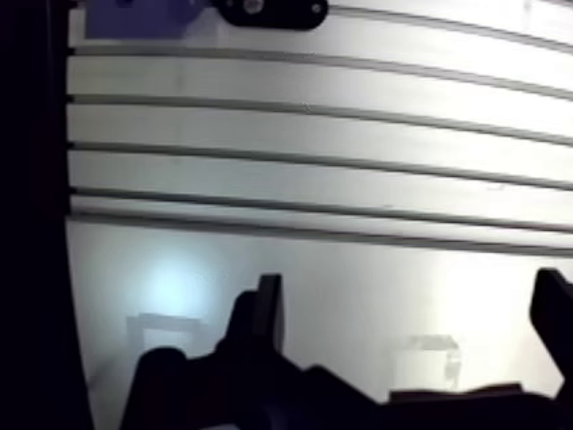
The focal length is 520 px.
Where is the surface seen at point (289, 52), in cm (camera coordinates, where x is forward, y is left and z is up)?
(48.9, -0.2, 15.9)

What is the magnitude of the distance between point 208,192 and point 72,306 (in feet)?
0.747

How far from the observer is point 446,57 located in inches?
18.91

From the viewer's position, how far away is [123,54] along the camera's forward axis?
491mm

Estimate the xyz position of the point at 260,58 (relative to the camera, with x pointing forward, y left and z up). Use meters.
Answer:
(0.491, 0.027, 0.152)

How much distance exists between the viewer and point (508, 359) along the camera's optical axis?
57.8cm

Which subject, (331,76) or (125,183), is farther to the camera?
(125,183)

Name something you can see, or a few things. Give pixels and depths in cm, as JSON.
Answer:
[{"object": "black oval holder", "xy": [273, 4], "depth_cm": 46.0}]

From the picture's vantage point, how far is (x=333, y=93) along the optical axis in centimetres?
49.7

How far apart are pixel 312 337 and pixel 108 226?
25.7 cm

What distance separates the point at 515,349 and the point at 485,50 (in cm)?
35.4

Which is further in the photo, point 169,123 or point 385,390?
point 385,390

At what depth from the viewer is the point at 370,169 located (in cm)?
52.0

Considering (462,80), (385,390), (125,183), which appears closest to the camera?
(462,80)

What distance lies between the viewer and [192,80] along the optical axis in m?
0.497

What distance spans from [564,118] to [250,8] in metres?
0.343

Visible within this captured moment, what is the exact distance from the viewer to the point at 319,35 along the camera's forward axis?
1.573 feet

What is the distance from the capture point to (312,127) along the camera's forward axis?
508mm
